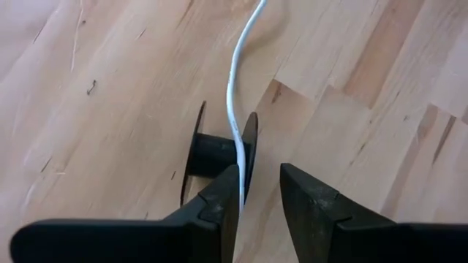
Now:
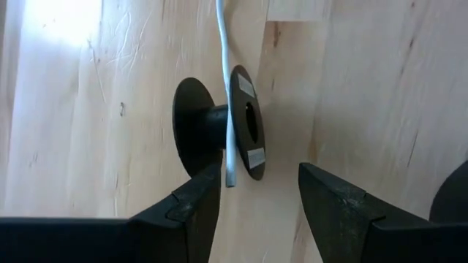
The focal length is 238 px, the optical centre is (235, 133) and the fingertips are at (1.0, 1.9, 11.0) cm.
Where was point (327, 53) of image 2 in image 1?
[308, 127]
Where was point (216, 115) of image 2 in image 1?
[219, 146]
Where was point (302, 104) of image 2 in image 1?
[277, 158]
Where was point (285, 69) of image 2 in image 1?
[273, 125]
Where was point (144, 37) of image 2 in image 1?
[152, 29]
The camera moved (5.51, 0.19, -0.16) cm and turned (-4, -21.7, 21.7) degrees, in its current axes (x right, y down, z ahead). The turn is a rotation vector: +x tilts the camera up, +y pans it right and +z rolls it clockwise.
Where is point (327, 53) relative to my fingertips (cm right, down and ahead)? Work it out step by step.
In image 1: (308, 127)
Lens distortion: small
Without the rotation = (308, 127) rotated by (4, 21.7, -21.7) degrees = (411, 55)
Shift in x = 411 - 327 = 84 px
Pixels from centre = 411 - 235 = 176 px
Depth = (focal length * move right - pixels from centre * move ahead) / shift = (238 * 5.51 - 176 * (-0.16)) / 84 = (1311.38 - (-28.16)) / 84 = 1339.54 / 84 = 15.9 cm
Right of the camera = (x - centre x) * depth / focal length = (327 - 235) * 15.9 / 238 = 6.1 cm
Down from the camera = (y - centre y) * depth / focal length = (53 - 133) * 15.9 / 238 = -5.3 cm
Offset = (right, down, depth) - fingertips = (6.1, -5.3, 15.9) - (1.0, 1.9, 11.0) = (5.1, -7.2, 4.9) cm
Would the fingertips close on that exact spot? no
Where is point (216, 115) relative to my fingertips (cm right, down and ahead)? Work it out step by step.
In image 1: (219, 146)
Lens distortion: small
Without the rotation = (219, 146) rotated by (4, 21.7, -21.7) degrees = (313, 117)
Shift in x = 313 - 216 = 97 px
Pixels from centre = 313 - 235 = 78 px
Depth = (focal length * move right - pixels from centre * move ahead) / shift = (238 * 5.51 - 78 * (-0.16)) / 97 = (1311.38 - (-12.48)) / 97 = 1323.86 / 97 = 13.6 cm
Right of the camera = (x - centre x) * depth / focal length = (216 - 235) * 13.6 / 238 = -1.1 cm
Down from the camera = (y - centre y) * depth / focal length = (115 - 133) * 13.6 / 238 = -1.0 cm
Offset = (right, down, depth) - fingertips = (-1.1, -1.0, 13.6) - (1.0, 1.9, 11.0) = (-2.1, -2.9, 2.6) cm
Would the fingertips close on that exact spot? no
